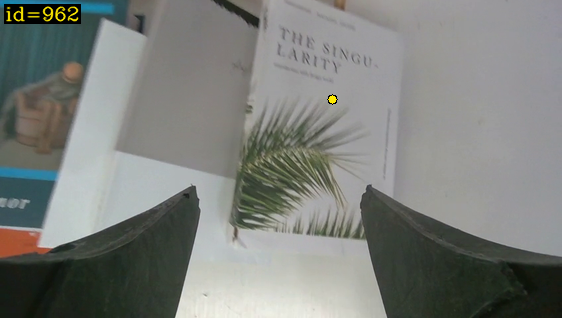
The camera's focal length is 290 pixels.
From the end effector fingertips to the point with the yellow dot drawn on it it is 187mm.
